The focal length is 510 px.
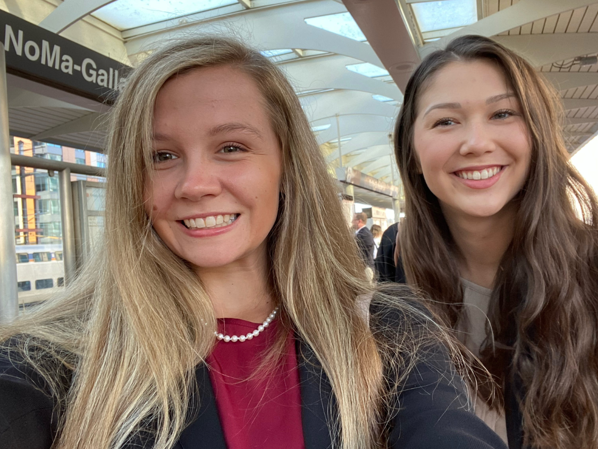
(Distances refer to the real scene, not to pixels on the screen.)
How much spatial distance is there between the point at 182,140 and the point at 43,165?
5422 mm

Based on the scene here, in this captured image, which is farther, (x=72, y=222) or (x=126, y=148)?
(x=72, y=222)

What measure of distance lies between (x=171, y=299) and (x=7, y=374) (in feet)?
1.33

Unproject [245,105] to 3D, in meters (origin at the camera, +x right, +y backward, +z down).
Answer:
(-0.15, -1.43, -0.33)

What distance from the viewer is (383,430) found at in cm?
129

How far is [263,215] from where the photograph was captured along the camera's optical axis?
1.36 meters

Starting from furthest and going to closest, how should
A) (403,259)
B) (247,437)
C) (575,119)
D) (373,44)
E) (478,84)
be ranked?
(575,119), (373,44), (403,259), (478,84), (247,437)

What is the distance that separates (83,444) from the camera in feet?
3.77

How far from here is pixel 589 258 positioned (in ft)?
5.83

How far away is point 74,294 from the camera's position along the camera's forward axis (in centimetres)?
156

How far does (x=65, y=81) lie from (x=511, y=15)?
5.25 m

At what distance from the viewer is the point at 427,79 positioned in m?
2.04

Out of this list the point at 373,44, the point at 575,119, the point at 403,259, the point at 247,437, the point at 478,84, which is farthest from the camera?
the point at 575,119

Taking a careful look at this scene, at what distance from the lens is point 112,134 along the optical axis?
57.4 inches

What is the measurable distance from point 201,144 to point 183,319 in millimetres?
471

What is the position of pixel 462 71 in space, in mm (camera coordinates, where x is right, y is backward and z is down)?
(620, -1892, -581)

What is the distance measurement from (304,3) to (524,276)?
22.8 ft

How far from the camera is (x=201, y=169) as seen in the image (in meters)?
1.30

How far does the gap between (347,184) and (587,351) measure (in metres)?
9.19

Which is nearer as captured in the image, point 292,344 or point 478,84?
point 292,344

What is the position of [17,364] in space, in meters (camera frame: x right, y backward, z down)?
(-0.63, -1.20, 0.31)

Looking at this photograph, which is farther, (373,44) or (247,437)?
(373,44)

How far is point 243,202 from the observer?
1.34 metres
